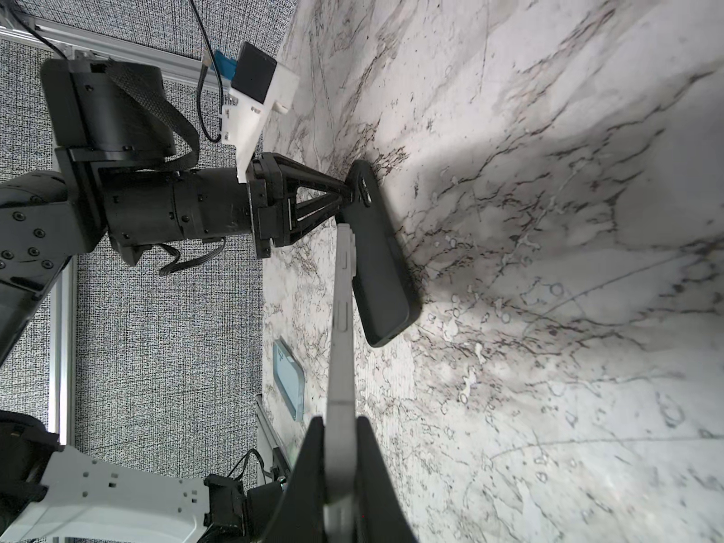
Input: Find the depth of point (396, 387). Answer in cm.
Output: It's roughly 24.7 cm from the lens.
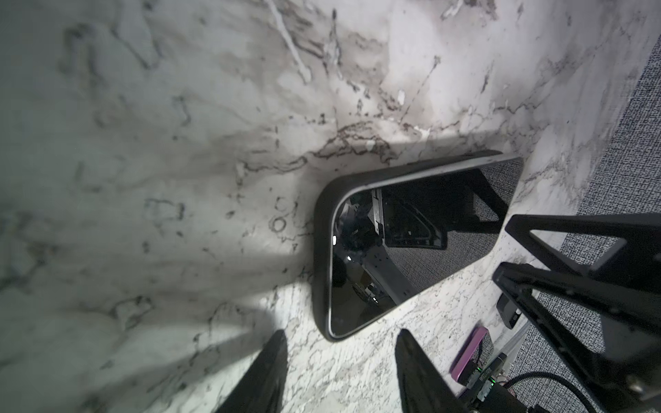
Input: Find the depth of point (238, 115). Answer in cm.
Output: It's roughly 6.5 cm from the lens.
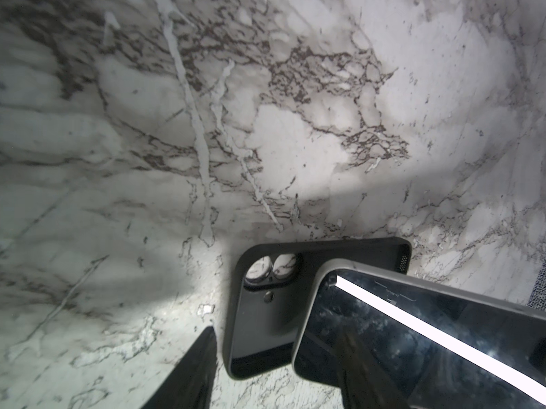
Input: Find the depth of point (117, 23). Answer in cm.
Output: It's roughly 7.8 cm from the lens.
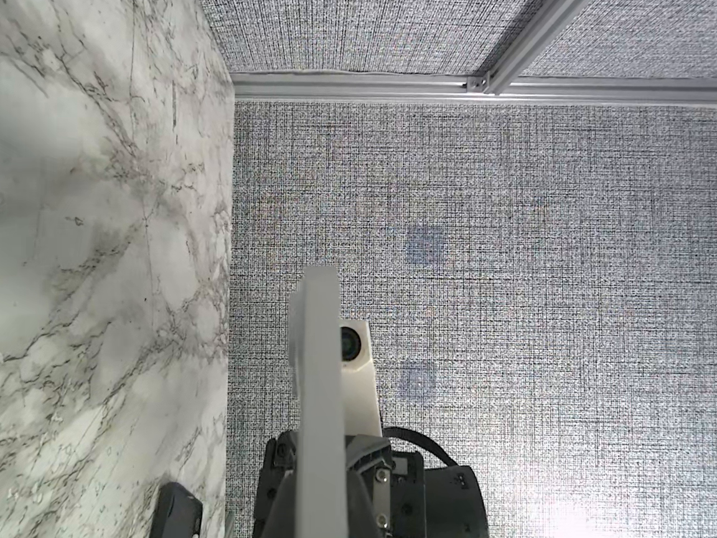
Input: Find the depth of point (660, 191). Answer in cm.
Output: It's roughly 84.1 cm from the lens.
